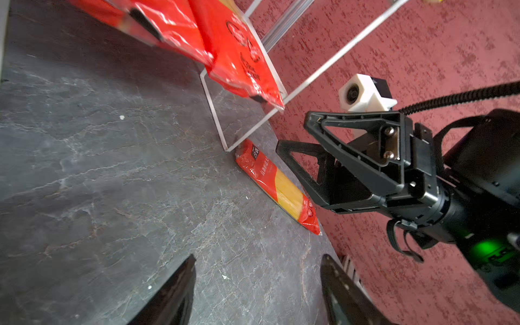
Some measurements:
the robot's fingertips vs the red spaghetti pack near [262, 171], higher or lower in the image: lower
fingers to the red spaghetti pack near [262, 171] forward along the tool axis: 29 centimeters
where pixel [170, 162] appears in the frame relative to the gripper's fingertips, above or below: above
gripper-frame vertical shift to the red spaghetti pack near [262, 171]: down by 11 centimeters
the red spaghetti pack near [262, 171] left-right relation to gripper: right
